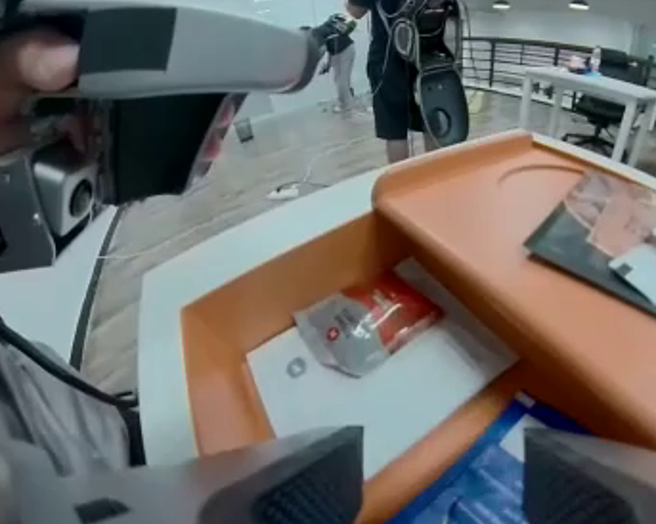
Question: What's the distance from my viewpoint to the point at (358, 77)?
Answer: 504.5 centimetres

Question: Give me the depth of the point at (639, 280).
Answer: 6.3 centimetres

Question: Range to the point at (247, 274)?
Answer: 15.0 centimetres

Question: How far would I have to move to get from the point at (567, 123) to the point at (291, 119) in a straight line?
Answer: 383.4 centimetres

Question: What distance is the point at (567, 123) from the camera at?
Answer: 233.8 centimetres

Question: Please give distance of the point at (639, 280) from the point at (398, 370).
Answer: 11.6 centimetres

